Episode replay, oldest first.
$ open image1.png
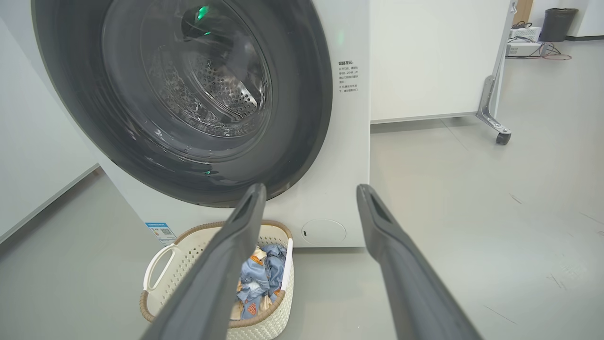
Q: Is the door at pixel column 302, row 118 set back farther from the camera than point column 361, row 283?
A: nope
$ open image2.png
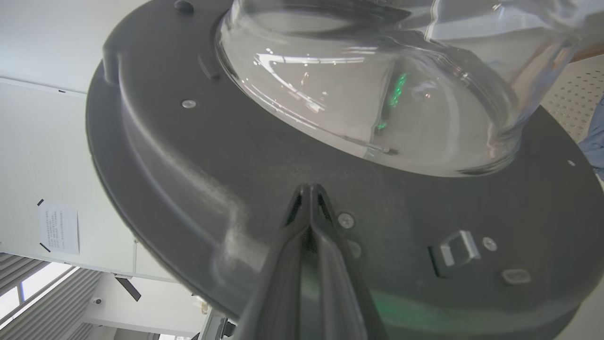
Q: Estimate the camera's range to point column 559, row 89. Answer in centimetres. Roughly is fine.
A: 34 cm
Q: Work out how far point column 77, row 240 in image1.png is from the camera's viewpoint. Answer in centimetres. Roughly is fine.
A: 78 cm
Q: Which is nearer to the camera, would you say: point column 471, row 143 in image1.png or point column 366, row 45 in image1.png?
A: point column 366, row 45 in image1.png
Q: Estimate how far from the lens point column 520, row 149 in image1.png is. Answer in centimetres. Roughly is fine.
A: 83 cm
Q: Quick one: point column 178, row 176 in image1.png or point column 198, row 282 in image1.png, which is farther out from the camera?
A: point column 178, row 176 in image1.png
